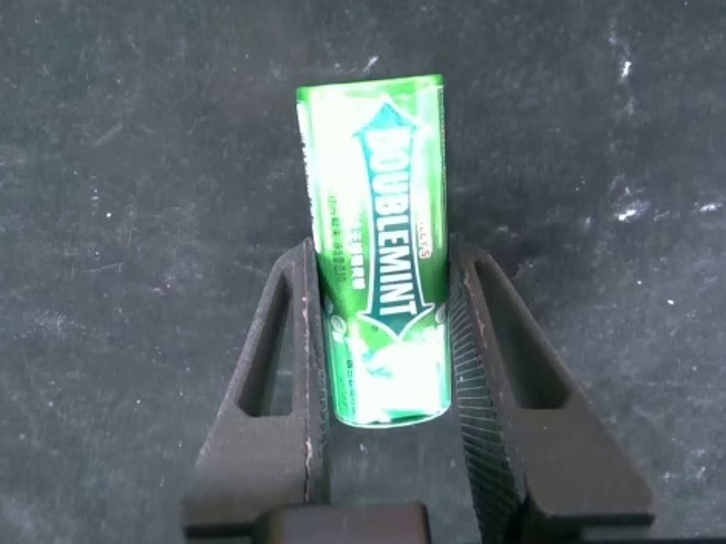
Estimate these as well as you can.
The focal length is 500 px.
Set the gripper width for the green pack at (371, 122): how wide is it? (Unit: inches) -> 1.1
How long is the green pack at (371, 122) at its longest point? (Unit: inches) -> 3.1
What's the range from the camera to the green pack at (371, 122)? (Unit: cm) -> 9.9
